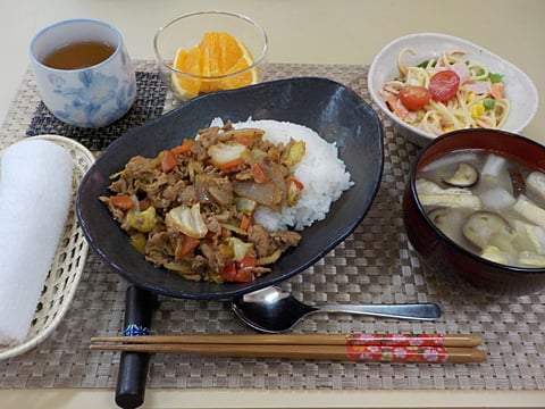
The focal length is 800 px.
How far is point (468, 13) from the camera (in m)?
0.756
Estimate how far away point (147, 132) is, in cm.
55.2
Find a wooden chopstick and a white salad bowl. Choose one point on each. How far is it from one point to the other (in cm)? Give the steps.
Wooden chopstick: at (318, 353), depth ≈ 47.0 cm
White salad bowl: at (434, 49), depth ≈ 63.7 cm
Gap in the image plane ≈ 23.4 cm
Depth gap = 63.7 − 47.0 = 16.7 cm
Total distance = √(gap in the image plane² + depth gap²) = √(23.4² + 16.7²) = 28.7 cm
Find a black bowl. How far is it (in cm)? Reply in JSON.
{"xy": [240, 107], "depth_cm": 57.9}
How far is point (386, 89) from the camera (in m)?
0.608
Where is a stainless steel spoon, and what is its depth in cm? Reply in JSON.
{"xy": [291, 309], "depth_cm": 49.3}
